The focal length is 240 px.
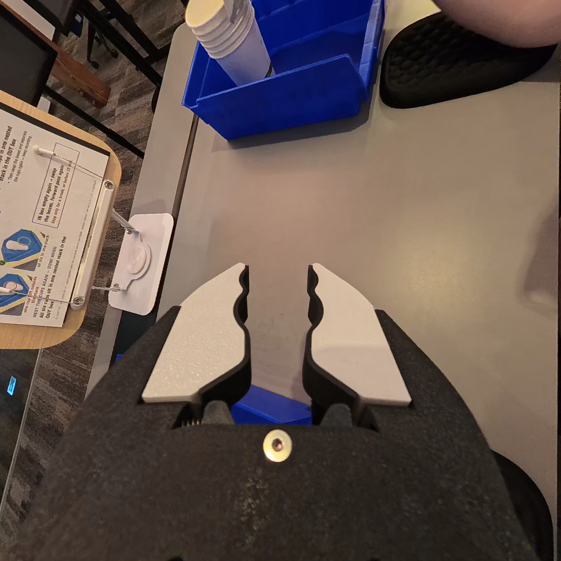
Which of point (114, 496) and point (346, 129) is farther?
point (346, 129)

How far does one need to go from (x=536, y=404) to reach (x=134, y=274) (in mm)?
655

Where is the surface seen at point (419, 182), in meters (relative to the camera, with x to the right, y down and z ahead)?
(0.183, -0.129, 0.310)

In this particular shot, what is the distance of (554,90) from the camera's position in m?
0.27

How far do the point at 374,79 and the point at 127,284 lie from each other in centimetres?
60.6

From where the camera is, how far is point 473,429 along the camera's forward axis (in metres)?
0.06

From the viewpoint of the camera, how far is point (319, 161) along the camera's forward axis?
381 millimetres

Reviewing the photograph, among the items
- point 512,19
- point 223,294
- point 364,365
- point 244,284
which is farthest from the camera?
point 512,19

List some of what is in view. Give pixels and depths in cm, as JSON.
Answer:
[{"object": "nested cups", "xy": [229, 39], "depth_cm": 34.0}]

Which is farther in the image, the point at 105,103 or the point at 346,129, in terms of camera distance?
the point at 105,103

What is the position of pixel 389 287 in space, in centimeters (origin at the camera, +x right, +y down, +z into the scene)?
(14.0, 1.0, 30.3)

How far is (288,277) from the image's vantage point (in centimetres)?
36.8

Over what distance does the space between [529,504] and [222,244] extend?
18.88 inches

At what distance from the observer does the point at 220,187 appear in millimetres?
468

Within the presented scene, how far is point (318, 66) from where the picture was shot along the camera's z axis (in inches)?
11.46

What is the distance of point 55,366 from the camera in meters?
1.99

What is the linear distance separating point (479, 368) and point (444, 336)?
0.139 ft

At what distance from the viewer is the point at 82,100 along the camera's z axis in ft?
8.71
